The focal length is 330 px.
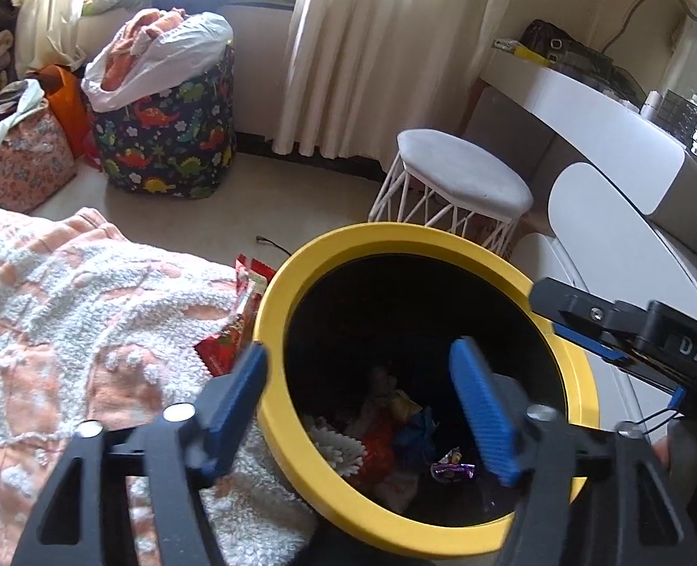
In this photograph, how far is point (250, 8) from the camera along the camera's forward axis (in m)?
0.849

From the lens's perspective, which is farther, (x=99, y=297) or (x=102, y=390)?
(x=99, y=297)

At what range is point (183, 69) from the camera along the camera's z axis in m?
0.679

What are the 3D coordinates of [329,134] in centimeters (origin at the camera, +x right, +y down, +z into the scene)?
(-6.9, -53.3, 111.7)

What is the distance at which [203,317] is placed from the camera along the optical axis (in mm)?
212

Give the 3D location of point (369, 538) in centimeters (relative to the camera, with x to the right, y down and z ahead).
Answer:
(0.9, 11.9, 12.1)

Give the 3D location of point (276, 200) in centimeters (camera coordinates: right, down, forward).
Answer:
(-25.6, -29.2, 113.5)

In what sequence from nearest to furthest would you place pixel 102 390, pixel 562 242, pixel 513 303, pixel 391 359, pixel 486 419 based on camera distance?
pixel 486 419 → pixel 102 390 → pixel 513 303 → pixel 391 359 → pixel 562 242

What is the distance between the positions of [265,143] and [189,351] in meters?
1.235

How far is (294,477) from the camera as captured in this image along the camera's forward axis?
13.7cm

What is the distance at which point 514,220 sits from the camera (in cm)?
63.6

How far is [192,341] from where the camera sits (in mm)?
195

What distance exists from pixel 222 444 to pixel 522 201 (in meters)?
0.732

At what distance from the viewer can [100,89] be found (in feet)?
1.994

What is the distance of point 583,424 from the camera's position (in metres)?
0.191

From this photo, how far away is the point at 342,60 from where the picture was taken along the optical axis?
911 mm

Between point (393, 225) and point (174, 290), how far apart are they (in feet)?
0.619

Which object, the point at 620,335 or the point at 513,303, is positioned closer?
the point at 620,335

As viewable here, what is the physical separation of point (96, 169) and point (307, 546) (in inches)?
57.17

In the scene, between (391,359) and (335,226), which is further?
(335,226)

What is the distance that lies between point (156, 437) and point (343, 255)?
21.1 centimetres

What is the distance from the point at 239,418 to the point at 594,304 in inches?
5.57

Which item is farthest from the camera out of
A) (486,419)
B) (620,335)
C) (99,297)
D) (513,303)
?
(513,303)
